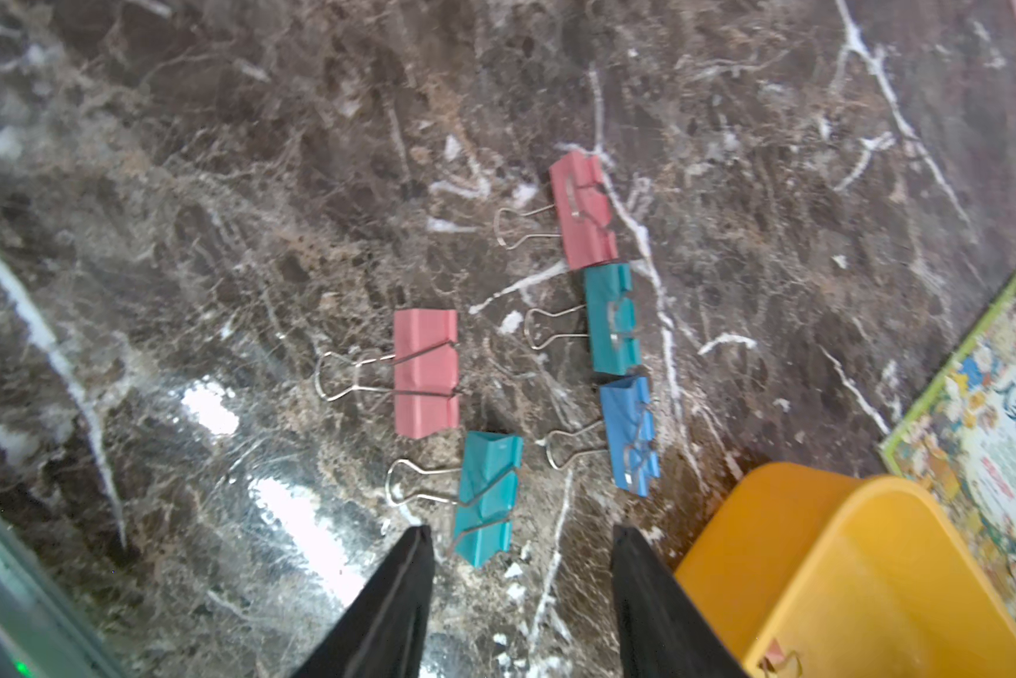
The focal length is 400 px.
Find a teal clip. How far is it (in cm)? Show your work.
Location: (494, 453)
Endpoints: (458, 496), (514, 504)
Size in pixels = sqrt((514 - 458)^2 + (504 - 496)^2) = 57 px
True size: about 2.6 cm
Depth = focal length * true size / size in pixels = 400 * 2.6 / 57 = 18.2 cm
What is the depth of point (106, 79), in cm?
15.0
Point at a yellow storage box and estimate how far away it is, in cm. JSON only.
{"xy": [893, 585], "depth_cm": 25.2}
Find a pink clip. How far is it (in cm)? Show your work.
Location: (576, 173)
Endpoints: (557, 213), (609, 203)
Size in pixels = sqrt((609 - 557)^2 + (213 - 203)^2) = 53 px
True size: about 2.6 cm
Depth = focal length * true size / size in pixels = 400 * 2.6 / 53 = 19.6 cm
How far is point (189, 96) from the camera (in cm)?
15.7
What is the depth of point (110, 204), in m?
0.149
